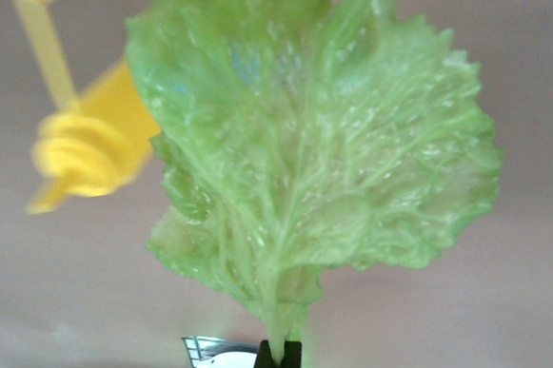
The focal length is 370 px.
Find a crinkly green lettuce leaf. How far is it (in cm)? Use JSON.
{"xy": [325, 143], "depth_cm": 11.3}
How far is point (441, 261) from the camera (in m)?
0.423
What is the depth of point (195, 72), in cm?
10.6
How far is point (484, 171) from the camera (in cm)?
12.1
